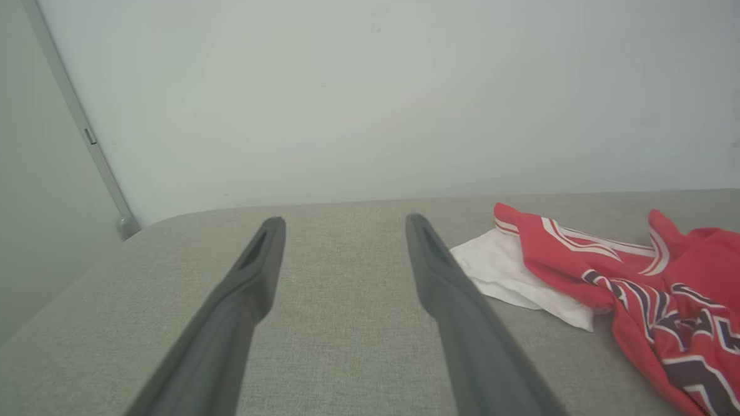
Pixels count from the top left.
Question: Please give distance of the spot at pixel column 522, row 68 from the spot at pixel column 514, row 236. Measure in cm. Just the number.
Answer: 38.0

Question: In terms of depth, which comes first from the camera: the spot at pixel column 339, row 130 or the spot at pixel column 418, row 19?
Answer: spot at pixel column 418, row 19

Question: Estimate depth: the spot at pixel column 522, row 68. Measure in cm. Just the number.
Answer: 57.2

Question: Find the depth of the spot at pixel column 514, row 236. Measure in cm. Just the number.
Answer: 36.4

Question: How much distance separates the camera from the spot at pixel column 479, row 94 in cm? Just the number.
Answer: 59.6

